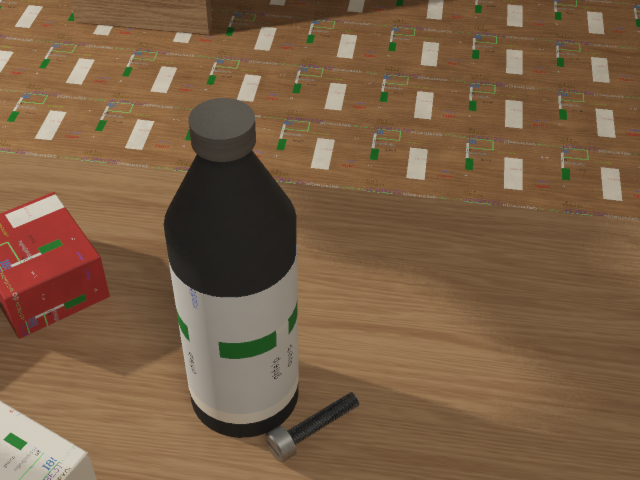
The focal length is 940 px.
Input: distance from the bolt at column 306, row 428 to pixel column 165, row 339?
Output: 11.9 cm.
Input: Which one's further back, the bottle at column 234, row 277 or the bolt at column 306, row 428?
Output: The bolt.
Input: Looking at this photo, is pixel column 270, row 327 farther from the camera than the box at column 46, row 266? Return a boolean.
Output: False
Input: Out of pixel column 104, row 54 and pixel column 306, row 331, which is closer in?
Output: Pixel column 306, row 331.
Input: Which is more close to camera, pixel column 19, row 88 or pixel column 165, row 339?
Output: Pixel column 165, row 339.
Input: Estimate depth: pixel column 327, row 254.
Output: 65.8 cm.
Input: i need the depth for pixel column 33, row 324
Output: 60.2 cm.
